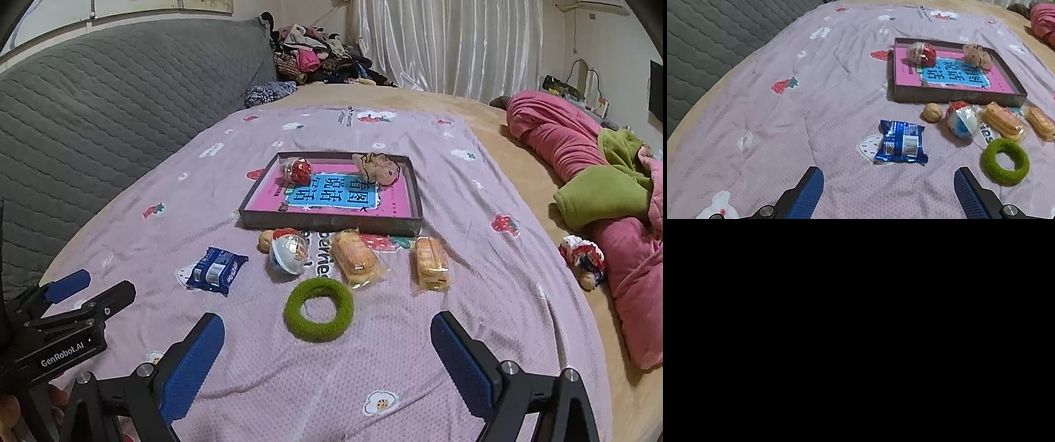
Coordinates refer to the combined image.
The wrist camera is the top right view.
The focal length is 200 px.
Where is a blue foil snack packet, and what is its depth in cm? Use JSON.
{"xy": [901, 142], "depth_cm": 27.5}
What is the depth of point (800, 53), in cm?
48.9
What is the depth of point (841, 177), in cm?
24.5
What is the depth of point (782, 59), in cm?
46.2
